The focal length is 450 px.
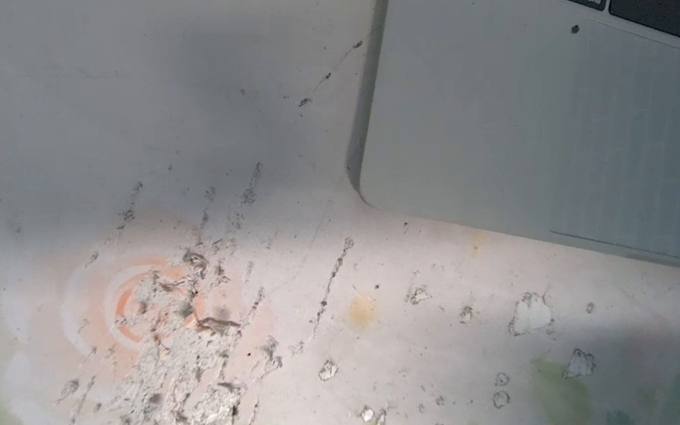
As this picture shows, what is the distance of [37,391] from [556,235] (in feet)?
0.69

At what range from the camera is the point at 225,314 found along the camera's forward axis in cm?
17.0

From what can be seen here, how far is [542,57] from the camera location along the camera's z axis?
7.44 inches

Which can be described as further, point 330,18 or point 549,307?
point 549,307

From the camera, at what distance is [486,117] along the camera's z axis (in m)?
0.18

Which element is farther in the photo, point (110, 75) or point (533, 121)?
point (533, 121)

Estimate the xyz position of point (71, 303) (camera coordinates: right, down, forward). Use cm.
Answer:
(-9.7, 3.0, 15.7)

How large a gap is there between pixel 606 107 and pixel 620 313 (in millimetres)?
89

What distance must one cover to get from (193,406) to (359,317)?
0.07 metres

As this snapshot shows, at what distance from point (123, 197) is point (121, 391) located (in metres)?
0.07

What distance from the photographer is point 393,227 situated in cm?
18.5

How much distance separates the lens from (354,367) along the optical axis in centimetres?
18.5

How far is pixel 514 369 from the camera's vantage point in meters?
0.20

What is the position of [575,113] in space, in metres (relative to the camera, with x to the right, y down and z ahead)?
(0.099, -0.039, 0.195)

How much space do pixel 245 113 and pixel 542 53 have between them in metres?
0.12

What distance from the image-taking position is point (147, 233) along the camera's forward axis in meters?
0.16

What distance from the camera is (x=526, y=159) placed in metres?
0.19

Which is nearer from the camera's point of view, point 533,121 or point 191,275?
point 191,275

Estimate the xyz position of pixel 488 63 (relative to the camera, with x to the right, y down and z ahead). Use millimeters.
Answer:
(60, -56, 184)

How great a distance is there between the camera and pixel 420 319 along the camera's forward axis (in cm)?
19.1

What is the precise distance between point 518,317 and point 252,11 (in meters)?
0.16

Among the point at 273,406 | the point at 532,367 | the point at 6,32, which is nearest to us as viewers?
the point at 6,32

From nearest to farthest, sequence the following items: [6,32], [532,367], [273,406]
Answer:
[6,32]
[273,406]
[532,367]
